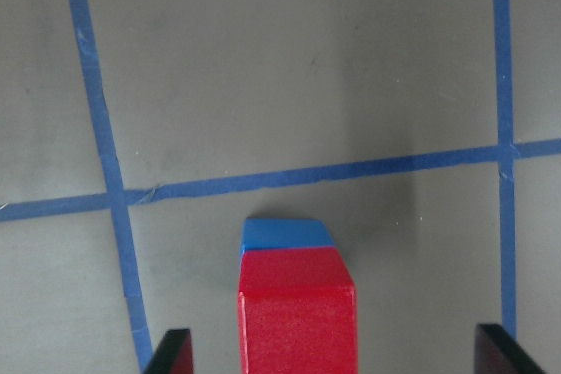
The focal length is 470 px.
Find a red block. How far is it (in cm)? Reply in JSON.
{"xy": [297, 294], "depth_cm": 19.4}
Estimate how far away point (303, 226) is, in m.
0.270
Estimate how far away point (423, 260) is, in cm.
29.4
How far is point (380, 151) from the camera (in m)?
0.279
